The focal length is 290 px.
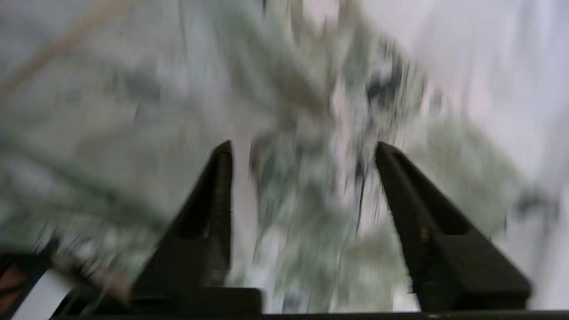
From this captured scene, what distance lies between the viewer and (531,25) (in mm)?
196

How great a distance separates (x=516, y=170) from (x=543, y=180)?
0.018 metres

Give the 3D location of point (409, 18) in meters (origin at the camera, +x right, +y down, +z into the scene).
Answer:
(0.096, -0.111, 0.220)

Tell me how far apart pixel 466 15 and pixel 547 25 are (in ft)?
0.161

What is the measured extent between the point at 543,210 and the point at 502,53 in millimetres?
114

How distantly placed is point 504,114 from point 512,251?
96 mm

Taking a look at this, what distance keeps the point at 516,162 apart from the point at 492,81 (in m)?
0.061

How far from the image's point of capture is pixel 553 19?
191mm

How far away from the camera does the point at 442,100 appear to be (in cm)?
21.7

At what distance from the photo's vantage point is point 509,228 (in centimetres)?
19.7

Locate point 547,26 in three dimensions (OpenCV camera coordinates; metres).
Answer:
(0.177, -0.092, 0.192)

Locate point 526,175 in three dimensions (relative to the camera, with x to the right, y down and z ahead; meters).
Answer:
(0.168, 0.010, 0.198)

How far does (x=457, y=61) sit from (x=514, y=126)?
6.2 centimetres

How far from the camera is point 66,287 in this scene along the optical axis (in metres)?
0.408

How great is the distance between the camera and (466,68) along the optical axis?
211 millimetres

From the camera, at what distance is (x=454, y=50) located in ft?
0.701

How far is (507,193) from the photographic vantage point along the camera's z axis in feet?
0.656

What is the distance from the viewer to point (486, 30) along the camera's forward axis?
0.679 feet
